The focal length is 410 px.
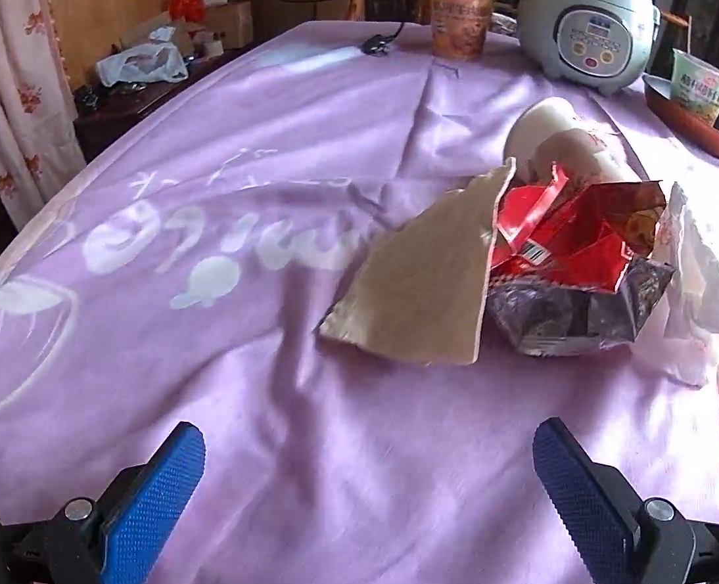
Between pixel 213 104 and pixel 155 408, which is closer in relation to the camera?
pixel 155 408

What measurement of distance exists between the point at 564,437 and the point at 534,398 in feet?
0.263

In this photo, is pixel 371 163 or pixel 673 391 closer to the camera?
pixel 673 391

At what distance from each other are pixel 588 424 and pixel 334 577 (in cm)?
12.6

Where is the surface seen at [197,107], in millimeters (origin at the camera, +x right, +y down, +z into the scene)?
(-176, -202, 384)

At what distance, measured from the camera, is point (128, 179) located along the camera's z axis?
0.287m

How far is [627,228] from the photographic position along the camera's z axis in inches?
6.30

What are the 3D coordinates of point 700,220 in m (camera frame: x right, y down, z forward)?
(0.156, -0.035, 0.135)

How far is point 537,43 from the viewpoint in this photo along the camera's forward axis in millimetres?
462

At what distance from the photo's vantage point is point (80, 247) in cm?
23.3

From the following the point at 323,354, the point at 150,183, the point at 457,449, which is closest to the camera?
the point at 457,449

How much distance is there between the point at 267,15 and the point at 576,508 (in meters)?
2.548

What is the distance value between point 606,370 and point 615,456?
0.047 m

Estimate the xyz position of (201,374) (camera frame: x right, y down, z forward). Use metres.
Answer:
(-0.073, 0.037, 0.174)

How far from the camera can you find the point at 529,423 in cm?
15.8

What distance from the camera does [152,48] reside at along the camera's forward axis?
1.396 m

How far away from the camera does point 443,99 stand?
395 mm

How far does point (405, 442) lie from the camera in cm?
15.5

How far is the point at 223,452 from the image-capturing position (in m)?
0.149

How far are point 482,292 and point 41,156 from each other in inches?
74.07

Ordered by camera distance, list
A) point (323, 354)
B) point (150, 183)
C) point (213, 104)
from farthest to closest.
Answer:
1. point (213, 104)
2. point (150, 183)
3. point (323, 354)

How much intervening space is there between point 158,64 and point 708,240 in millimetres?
1965
